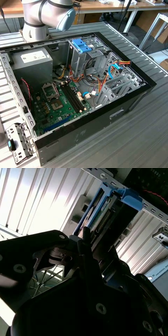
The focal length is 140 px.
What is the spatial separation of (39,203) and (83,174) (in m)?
0.172

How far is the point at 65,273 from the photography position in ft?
0.364

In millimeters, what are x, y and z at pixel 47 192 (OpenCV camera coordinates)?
(-118, -193, 447)

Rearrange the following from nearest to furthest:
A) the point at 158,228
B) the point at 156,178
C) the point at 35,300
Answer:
the point at 35,300 → the point at 156,178 → the point at 158,228

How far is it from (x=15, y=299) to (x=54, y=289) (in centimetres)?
1.9

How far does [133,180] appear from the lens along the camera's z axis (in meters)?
0.399

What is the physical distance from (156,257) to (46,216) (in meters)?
0.458

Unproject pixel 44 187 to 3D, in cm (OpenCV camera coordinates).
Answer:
(-12.6, -20.7, 43.9)

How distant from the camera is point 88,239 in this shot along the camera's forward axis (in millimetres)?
126

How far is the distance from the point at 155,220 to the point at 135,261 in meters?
0.178

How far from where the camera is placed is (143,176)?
0.395 meters

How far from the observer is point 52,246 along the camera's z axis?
0.326 ft

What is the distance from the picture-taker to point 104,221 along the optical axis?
0.133m

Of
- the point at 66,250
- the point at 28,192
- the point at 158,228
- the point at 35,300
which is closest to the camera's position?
the point at 35,300

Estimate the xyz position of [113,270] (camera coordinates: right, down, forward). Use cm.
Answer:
(2.7, 1.7, 12.4)

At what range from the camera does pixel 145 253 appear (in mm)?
546

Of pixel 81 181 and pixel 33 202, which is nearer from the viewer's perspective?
pixel 81 181

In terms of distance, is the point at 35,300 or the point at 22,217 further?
the point at 22,217

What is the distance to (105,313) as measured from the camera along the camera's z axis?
0.066 m

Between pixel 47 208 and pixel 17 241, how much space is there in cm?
42.1

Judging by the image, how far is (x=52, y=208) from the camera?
0.473 metres

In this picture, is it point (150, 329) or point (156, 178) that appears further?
point (156, 178)

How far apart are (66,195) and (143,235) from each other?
1.015 feet
